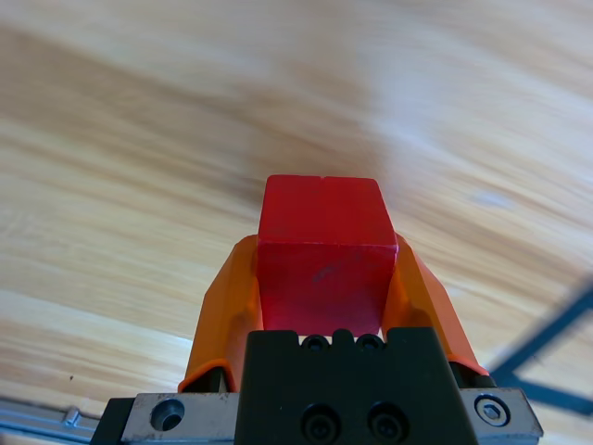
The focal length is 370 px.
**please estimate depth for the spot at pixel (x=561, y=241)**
Approx. 16.8 cm

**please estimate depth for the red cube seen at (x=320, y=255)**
Approx. 10.5 cm

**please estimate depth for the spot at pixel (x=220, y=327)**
Approx. 9.3 cm

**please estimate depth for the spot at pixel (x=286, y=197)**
Approx. 12.0 cm

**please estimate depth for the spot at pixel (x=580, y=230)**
Approx. 16.5 cm

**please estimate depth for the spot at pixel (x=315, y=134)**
Approx. 14.3 cm

